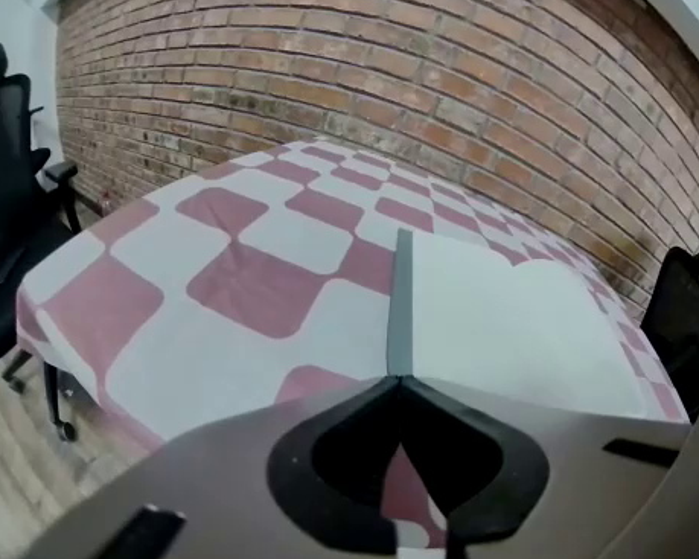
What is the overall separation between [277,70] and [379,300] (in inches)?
25.35

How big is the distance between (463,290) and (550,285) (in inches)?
6.56

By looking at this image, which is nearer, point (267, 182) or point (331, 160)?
point (267, 182)

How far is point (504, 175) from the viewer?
43.9 cm

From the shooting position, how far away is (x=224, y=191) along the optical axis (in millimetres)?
237

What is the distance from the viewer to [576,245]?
1.513 feet

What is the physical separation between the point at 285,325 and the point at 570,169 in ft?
2.214

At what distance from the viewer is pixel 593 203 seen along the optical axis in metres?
0.379

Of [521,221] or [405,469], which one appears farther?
[521,221]

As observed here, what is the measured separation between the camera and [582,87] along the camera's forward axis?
24.4 centimetres

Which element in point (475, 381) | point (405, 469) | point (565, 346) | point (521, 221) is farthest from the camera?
point (521, 221)

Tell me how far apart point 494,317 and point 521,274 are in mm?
117

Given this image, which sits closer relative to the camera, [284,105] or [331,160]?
[331,160]

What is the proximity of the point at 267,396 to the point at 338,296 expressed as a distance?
0.081 metres

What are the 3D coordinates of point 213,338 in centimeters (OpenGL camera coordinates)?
(-7.7, -3.3, -12.4)

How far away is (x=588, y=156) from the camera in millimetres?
324

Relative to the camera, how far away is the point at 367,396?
0.300 ft

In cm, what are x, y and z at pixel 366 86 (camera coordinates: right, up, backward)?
(2.0, 43.9, -42.6)

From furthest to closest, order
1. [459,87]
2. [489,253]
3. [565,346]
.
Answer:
[459,87] > [489,253] > [565,346]

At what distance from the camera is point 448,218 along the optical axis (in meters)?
0.325

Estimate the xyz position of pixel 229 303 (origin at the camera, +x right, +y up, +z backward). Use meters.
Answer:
(-0.076, -0.016, -0.142)

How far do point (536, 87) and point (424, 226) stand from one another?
0.455 meters

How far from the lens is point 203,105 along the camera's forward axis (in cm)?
56.3
